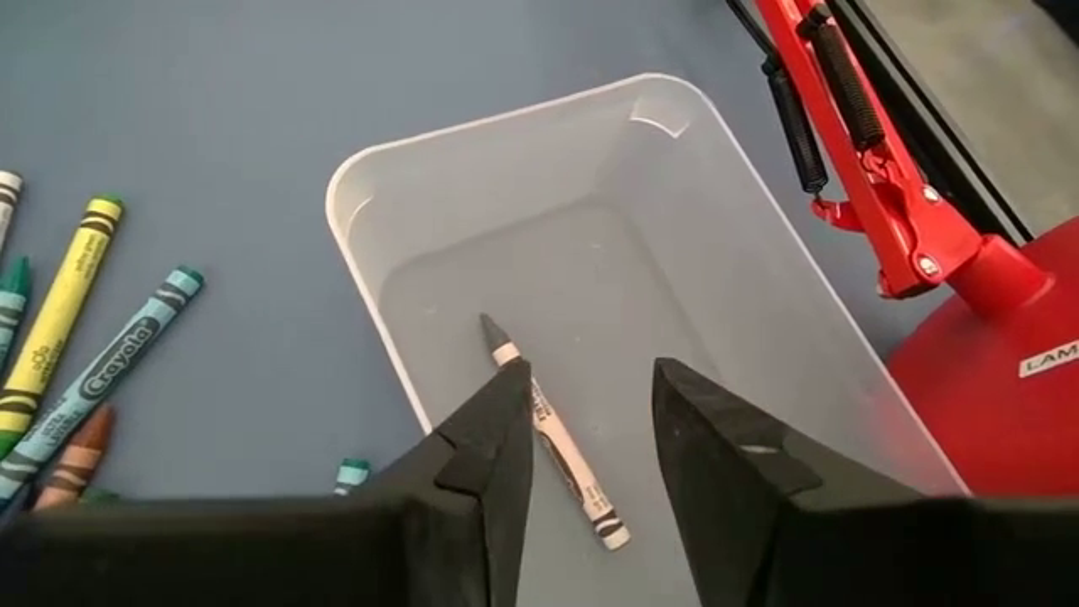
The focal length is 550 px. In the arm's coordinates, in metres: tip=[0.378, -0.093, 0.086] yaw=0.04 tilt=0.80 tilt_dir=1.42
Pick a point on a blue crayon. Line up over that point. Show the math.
Blue crayon: pixel (113, 363)
Spot straight below the gripper: (519, 458)
Gap right in the picture: about -0.129 m
Gap up in the picture: about 0.023 m
Picture right, in the arm's axes = (cos(yaw), sin(yaw)) = (cos(0.04), sin(0.04)) = (0.999, 0.040)
Picture up, in the arm's axes = (-sin(yaw), cos(yaw)) = (-0.040, 0.999)
Move = gap right * picture right + gap up * picture up = -0.129 * (0.999, 0.040) + 0.023 * (-0.040, 0.999) = (-0.130, 0.018) m
Goal = tip + move = (0.378, -0.093) + (-0.130, 0.018) = (0.248, -0.075) m
Distance to move = sqrt((-0.130)^2 + 0.018^2) = 0.131 m
Lined up before the move (within 0.02 m)? 0.131 >= 0.02, so no
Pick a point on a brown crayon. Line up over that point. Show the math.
Brown crayon: pixel (88, 445)
Spot straight below the gripper: (519, 458)
Gap right in the picture: about -0.129 m
Gap up in the picture: about -0.001 m
Picture right, in the arm's axes = (cos(yaw), sin(yaw)) = (cos(0.04), sin(0.04)) = (0.999, 0.040)
Picture up, in the arm's axes = (-sin(yaw), cos(yaw)) = (-0.040, 0.999)
Move = gap right * picture right + gap up * picture up = -0.129 * (0.999, 0.040) + (-0.001) * (-0.040, 0.999) = (-0.129, -0.006) m
Goal = tip + move = (0.378, -0.093) + (-0.129, -0.006) = (0.249, -0.099) m
Distance to move = sqrt((-0.129)^2 + (-0.006)^2) = 0.129 m
Lined up before the move (within 0.02 m)? 0.129 >= 0.02, so no
